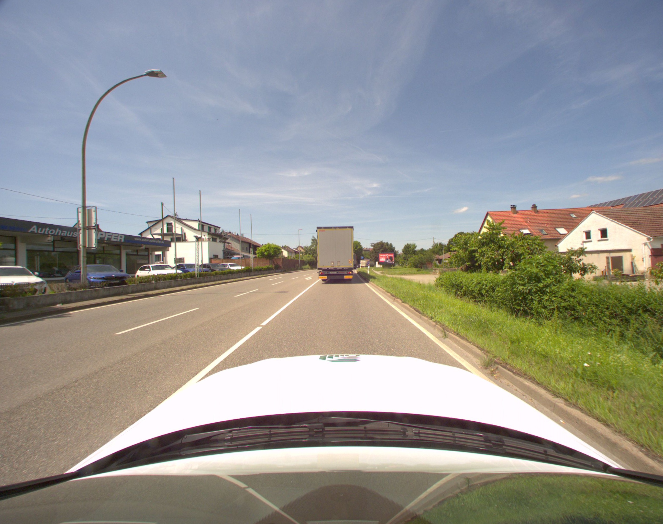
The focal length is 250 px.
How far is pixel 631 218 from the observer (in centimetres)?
2224

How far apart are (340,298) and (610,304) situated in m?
7.70

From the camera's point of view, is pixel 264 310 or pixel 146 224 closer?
pixel 264 310

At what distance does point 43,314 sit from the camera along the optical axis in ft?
24.9

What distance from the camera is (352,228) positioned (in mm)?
16812

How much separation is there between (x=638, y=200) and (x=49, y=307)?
58.1 m

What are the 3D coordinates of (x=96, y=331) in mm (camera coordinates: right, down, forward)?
(-5549, 1629, 5750)

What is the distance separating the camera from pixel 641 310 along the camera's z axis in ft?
16.1

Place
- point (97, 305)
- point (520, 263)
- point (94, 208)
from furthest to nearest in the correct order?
point (94, 208)
point (97, 305)
point (520, 263)

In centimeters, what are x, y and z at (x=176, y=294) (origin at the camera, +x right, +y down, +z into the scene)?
(-807, 171, 1257)

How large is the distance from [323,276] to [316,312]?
9.64 metres

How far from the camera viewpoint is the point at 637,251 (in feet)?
68.2

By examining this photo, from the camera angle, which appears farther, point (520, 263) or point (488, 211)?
point (488, 211)

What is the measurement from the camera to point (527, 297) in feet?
23.6

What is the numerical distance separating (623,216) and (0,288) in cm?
4127

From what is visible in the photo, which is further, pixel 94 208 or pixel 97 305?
pixel 94 208

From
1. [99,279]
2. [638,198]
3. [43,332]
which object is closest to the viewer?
[43,332]

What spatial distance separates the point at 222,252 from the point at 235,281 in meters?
25.1

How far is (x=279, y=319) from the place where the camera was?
664cm

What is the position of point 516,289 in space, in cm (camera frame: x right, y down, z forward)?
(532, 85, 731)

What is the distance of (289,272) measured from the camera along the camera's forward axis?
37.6m

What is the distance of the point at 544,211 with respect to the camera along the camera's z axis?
37.6 metres

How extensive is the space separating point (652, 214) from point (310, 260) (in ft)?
165
